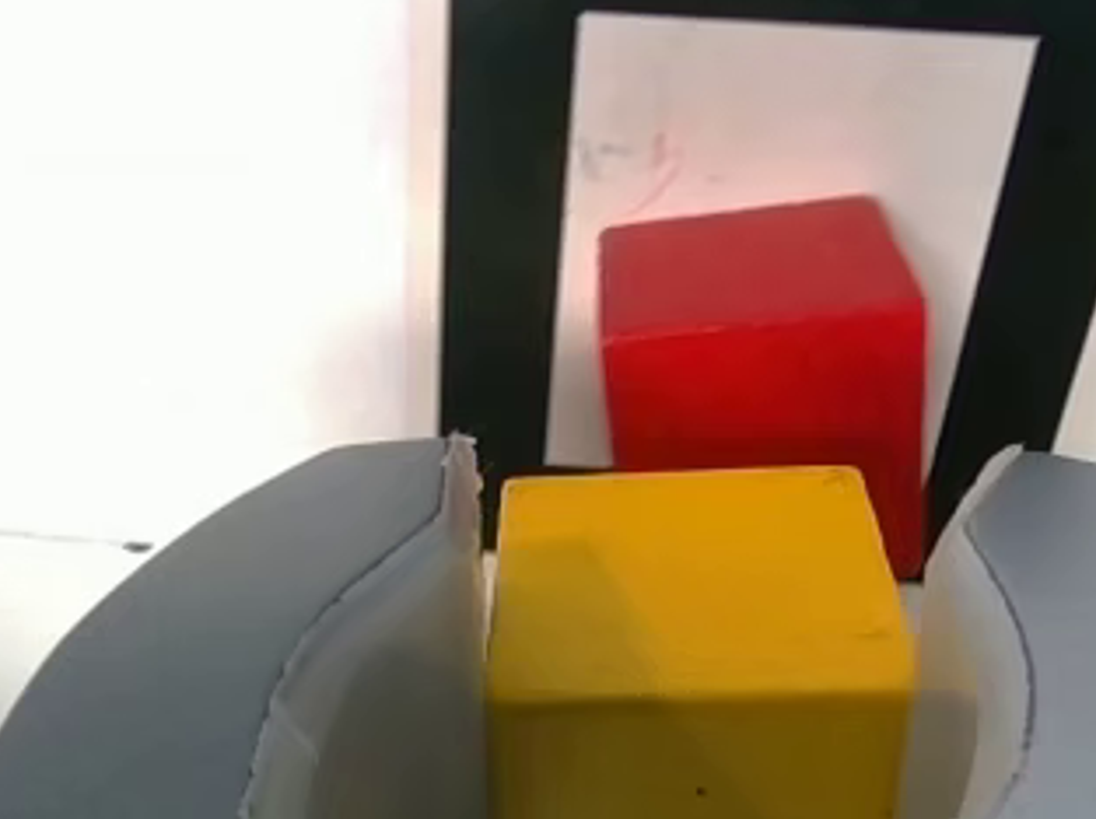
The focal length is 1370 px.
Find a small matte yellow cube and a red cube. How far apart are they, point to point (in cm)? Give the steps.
Small matte yellow cube: at (618, 785), depth ≈ 13.1 cm
Red cube: at (758, 330), depth ≈ 16.7 cm
Offset in the image plane ≈ 5.4 cm
Depth offset = 16.7 - 13.1 = 3.6 cm
Total distance = sqrt(offset in the image plane^2 + depth offset^2) = sqrt(5.4^2 + 3.6^2) = 6.5 cm
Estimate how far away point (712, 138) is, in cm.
19.2
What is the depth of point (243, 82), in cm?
19.4
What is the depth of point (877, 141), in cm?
19.1
